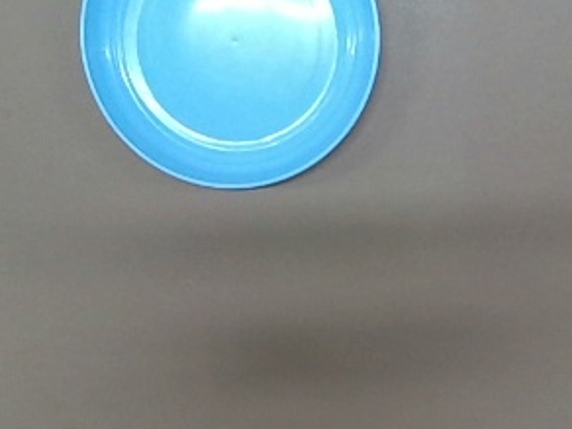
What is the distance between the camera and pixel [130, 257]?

Around 56.4cm.

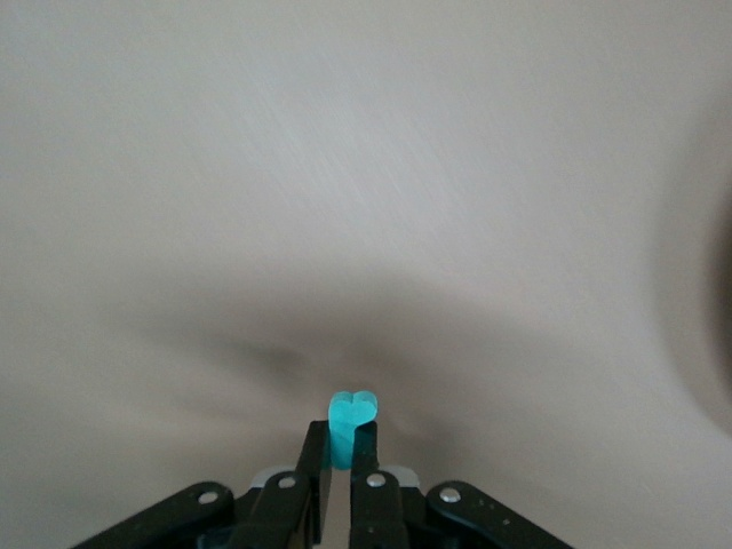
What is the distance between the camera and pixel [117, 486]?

Around 19.2cm.

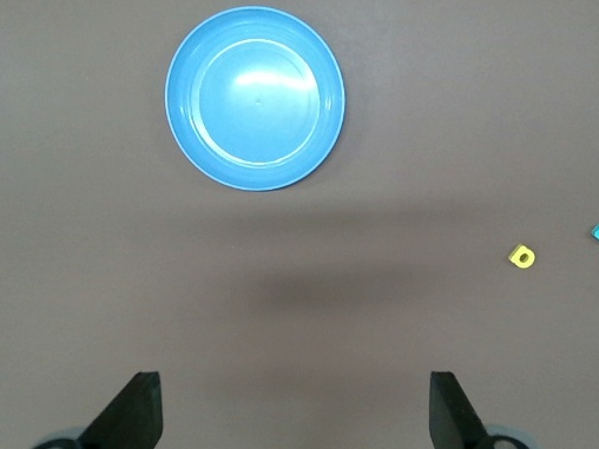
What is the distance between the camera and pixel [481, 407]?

Around 58.7cm.

